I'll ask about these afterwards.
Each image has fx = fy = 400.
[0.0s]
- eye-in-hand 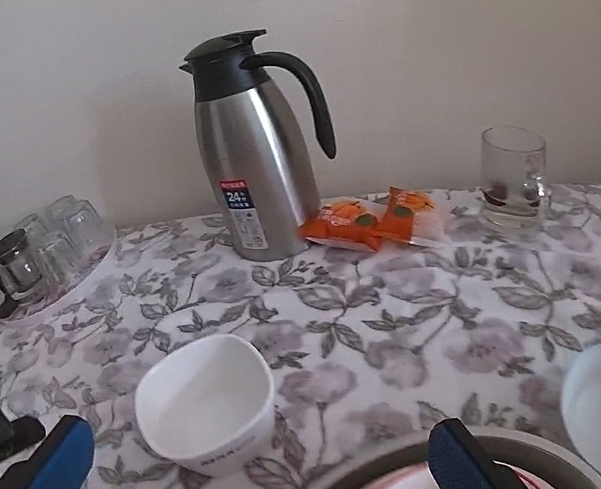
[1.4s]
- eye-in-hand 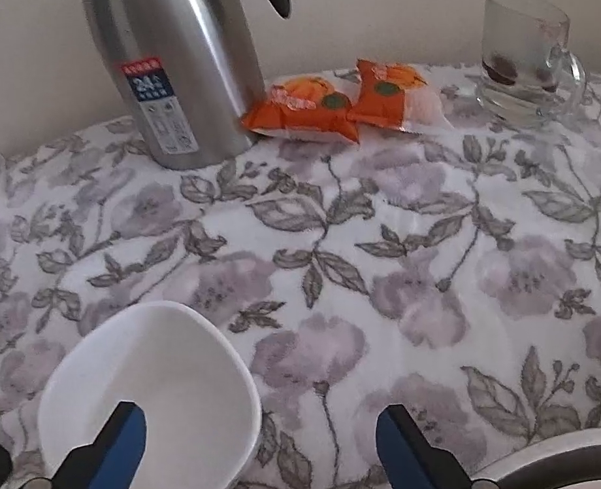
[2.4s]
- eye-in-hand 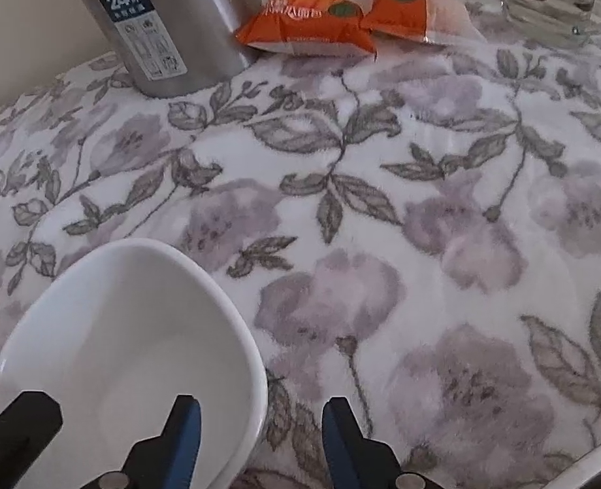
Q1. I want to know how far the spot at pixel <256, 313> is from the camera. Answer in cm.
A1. 18.6

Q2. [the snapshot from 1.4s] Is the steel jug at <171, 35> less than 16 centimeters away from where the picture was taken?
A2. no

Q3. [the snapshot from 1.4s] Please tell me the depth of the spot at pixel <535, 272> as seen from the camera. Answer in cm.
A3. 23.8

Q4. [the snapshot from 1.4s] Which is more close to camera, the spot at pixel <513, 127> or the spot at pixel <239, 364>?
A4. spot at pixel <239, 364>

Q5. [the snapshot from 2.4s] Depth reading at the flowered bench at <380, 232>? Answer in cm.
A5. 19.6

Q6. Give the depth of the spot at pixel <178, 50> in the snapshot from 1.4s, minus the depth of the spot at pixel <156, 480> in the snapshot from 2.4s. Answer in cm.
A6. 20.1

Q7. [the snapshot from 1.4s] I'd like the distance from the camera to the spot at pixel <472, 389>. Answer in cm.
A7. 20.0

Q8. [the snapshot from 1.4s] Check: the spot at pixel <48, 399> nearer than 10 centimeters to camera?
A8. no

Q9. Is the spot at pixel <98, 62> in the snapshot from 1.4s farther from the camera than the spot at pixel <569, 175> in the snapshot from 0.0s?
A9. no

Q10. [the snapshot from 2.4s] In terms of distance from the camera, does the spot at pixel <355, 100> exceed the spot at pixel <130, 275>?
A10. yes

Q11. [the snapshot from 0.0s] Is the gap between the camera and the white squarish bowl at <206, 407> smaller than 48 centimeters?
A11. yes

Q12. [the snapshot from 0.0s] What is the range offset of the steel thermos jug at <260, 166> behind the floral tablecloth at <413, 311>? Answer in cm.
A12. 6.2

